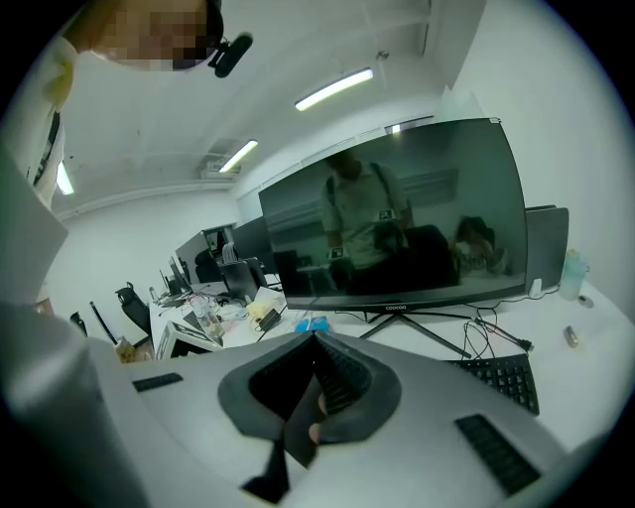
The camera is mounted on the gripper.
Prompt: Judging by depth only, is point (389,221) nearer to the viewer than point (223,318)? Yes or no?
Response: yes

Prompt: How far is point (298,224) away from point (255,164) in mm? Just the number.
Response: 3881

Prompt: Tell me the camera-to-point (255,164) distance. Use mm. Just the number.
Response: 3195

